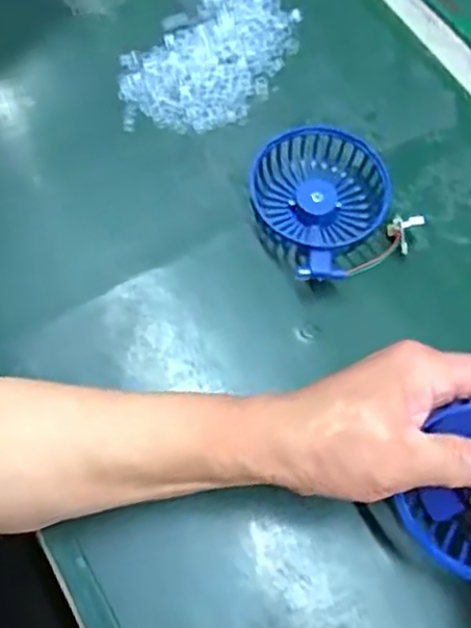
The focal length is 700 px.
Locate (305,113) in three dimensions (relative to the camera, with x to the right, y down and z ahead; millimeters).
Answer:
(51, -147, 505)

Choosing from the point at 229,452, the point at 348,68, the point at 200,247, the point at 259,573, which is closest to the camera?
the point at 229,452

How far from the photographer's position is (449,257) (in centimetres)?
46.9

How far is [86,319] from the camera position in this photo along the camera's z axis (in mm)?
439

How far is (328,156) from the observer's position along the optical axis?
476 millimetres

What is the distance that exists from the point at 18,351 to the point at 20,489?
0.352 ft

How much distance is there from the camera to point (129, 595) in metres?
0.382

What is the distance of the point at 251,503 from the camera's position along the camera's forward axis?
0.402 meters

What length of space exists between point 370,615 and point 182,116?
34.4cm

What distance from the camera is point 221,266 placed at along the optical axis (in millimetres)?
464

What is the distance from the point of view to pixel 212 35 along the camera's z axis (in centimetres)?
51.8

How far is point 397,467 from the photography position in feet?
1.006

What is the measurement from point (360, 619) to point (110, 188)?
12.33 inches

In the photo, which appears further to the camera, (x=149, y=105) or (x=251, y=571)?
(x=149, y=105)

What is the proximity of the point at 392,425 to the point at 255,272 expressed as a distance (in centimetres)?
18.1

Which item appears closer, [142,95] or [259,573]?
[259,573]

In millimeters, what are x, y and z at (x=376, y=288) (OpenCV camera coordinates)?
(95, -17, 467)

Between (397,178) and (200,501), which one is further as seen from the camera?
(397,178)

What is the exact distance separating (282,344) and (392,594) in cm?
15.5

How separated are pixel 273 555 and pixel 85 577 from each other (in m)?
0.103

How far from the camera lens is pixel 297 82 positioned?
51.6 centimetres

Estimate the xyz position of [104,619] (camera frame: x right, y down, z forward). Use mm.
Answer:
(-70, 162, 378)

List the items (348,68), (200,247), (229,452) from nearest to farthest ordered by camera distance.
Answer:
(229,452), (200,247), (348,68)
